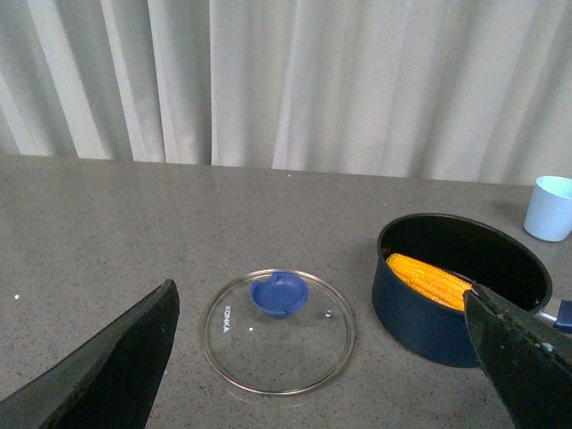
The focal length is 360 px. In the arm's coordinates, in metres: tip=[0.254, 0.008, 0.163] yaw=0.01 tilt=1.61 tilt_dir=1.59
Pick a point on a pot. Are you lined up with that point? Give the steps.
Pot: pixel (416, 319)
Spot straight below the gripper: below the image
Error right in the image ≈ 0.123 m
Error up in the image ≈ 0.179 m
Image right, in the arm's axes = (cos(yaw), sin(yaw)) = (cos(0.01), sin(0.01)) = (1.000, 0.010)
Image up, in the arm's axes = (-sin(yaw), cos(yaw)) = (-0.010, 1.000)
Move = error right · image right + error up · image up = 0.123 · (1.000, 0.010) + 0.179 · (-0.010, 1.000) = (0.121, 0.180) m
Target = tip + move = (0.254, 0.008) + (0.121, 0.180) = (0.375, 0.188) m
Length of the move = √(0.121² + 0.180²) = 0.217 m
Lined up (within 0.02 m)? 0.217 ≥ 0.02, so no
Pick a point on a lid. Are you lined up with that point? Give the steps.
Lid: pixel (278, 330)
Spot straight below the gripper: below the image
Error right in the image ≈ -0.010 m
Error up in the image ≈ 0.207 m
Image right, in the arm's axes = (cos(yaw), sin(yaw)) = (cos(0.01), sin(0.01)) = (1.000, 0.010)
Image up, in the arm's axes = (-sin(yaw), cos(yaw)) = (-0.010, 1.000)
Move = error right · image right + error up · image up = -0.010 · (1.000, 0.010) + 0.207 · (-0.010, 1.000) = (-0.012, 0.207) m
Target = tip + move = (0.254, 0.008) + (-0.012, 0.207) = (0.242, 0.215) m
Length of the move = √((-0.012)² + 0.207²) = 0.207 m
Lined up (within 0.02 m)? 0.207 ≥ 0.02, so no
